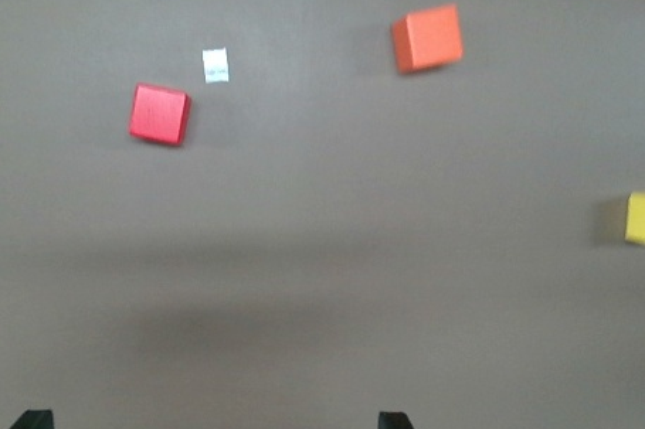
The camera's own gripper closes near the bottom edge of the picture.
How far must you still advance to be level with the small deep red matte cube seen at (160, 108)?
Still 368mm.
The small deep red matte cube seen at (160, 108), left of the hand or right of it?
Confirmed: left.
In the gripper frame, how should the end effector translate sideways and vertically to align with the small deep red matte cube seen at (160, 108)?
Shift 77mm to the left and 133mm up.
